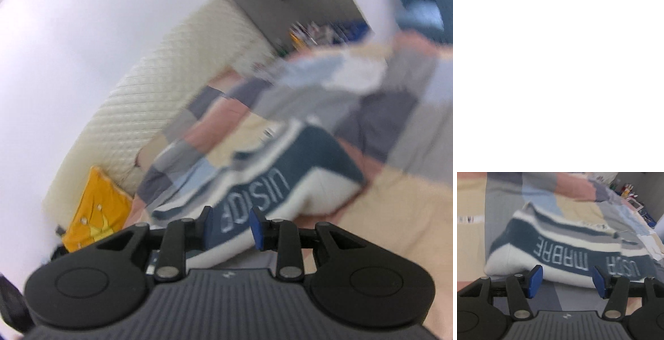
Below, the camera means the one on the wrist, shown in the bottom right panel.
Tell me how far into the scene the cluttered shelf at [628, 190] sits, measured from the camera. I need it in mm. 1305 mm
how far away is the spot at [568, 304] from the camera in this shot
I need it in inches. 16.1 in
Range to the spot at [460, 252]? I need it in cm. 37.5 cm
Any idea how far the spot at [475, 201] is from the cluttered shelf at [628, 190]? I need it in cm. 134.1 cm
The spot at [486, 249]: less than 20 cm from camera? No
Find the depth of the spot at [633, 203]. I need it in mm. 1323 mm
